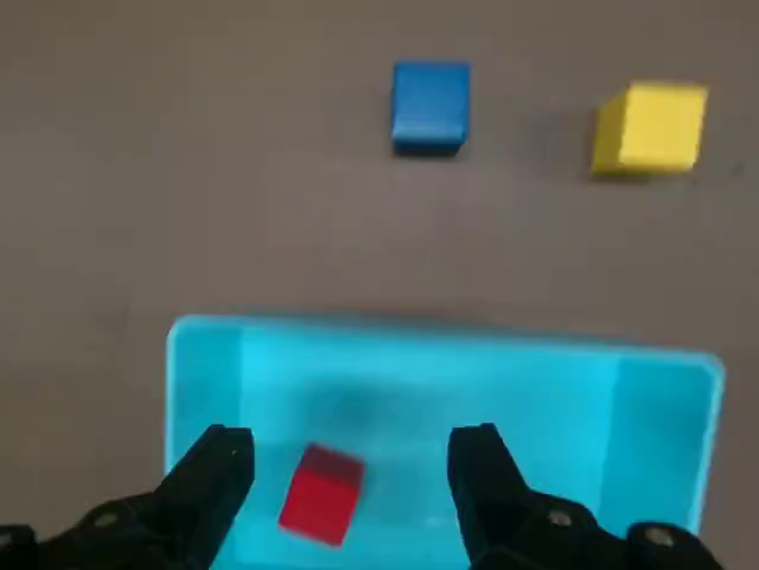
Let's figure out how wide the blue block seen at (431, 89) is. Measure in centimeters. Answer: 4.9 centimeters.
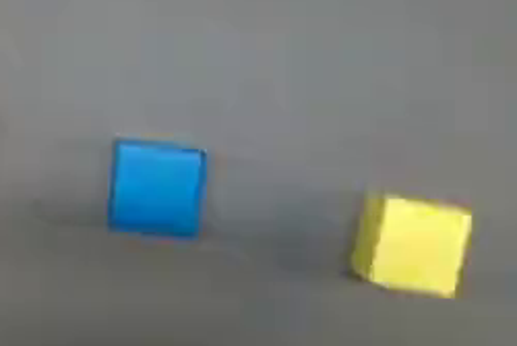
Let's figure out how wide the yellow block seen at (410, 249) is. Measure in centimeters. Answer: 6.0 centimeters.
